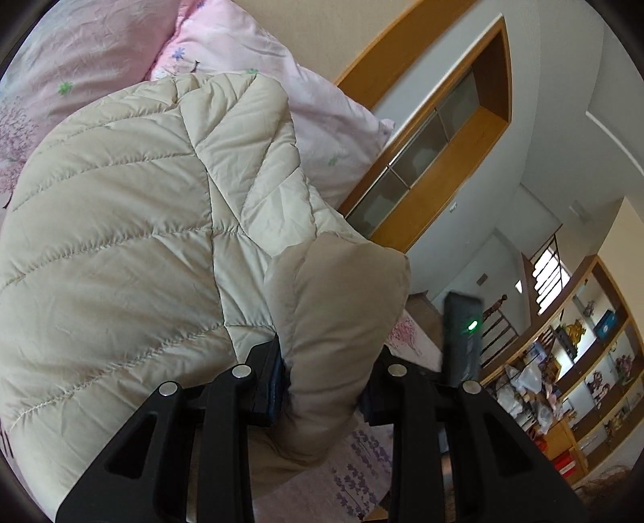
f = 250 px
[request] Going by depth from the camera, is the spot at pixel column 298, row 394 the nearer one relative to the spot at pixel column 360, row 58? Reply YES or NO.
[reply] YES.
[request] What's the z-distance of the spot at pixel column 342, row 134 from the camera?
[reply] The range from the camera to the spot at pixel column 342, row 134 is 43.9 cm.
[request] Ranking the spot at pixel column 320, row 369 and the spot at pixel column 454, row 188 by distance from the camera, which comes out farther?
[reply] Of the spot at pixel column 320, row 369 and the spot at pixel column 454, row 188, the one farther from the camera is the spot at pixel column 454, row 188.
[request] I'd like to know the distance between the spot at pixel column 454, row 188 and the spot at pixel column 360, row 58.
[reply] Measured in 3D, the distance from the spot at pixel column 454, row 188 to the spot at pixel column 360, row 58 is 131.7 cm.
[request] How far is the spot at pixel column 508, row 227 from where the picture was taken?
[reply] Along the camera's viewing axis, the spot at pixel column 508, row 227 is 326.1 cm out.
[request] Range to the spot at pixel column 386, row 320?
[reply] The spot at pixel column 386, row 320 appears at a camera distance of 8.3 cm.
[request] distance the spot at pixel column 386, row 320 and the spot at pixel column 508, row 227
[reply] The spot at pixel column 508, row 227 lies at a distance from the spot at pixel column 386, row 320 of about 448.5 cm.
